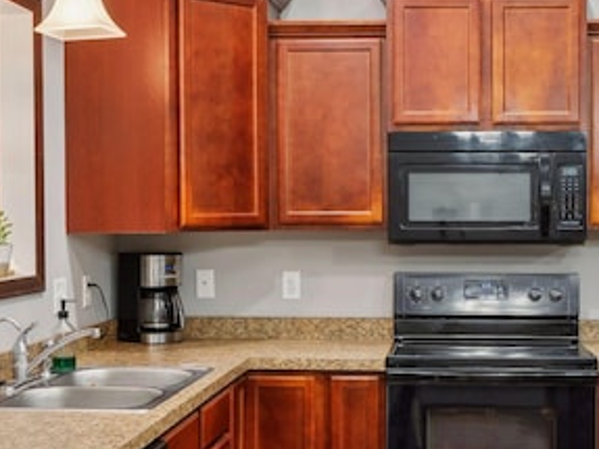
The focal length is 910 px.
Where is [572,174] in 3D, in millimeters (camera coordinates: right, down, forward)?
(992, -182, 3231)

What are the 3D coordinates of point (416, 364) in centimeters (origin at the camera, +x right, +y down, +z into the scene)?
(40, 48, 311)

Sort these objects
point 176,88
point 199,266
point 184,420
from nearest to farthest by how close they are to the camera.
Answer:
point 184,420, point 176,88, point 199,266

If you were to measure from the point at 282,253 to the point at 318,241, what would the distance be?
155mm

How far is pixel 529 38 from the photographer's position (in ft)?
10.7

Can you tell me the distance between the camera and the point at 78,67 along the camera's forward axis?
327 centimetres

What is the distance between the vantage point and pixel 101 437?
2078 mm

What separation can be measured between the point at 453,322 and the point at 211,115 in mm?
1231

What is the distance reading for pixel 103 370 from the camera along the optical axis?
3008mm

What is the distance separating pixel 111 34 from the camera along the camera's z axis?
7.93 feet

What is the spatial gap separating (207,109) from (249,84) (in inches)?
8.3

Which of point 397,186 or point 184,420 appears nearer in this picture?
point 184,420

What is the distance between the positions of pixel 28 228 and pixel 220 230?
26.5 inches

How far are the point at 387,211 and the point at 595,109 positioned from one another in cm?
87

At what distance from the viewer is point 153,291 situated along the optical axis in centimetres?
356

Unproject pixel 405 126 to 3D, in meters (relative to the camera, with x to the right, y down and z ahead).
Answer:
(0.39, -0.36, 3.35)

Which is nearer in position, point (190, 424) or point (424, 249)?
point (190, 424)

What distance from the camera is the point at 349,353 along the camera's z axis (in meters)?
3.31

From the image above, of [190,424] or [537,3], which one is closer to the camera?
[190,424]

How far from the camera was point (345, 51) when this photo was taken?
3445 mm

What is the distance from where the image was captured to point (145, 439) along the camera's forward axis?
2155 mm

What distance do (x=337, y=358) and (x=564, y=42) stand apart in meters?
1.41

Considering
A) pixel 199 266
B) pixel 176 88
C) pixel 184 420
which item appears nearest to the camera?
pixel 184 420
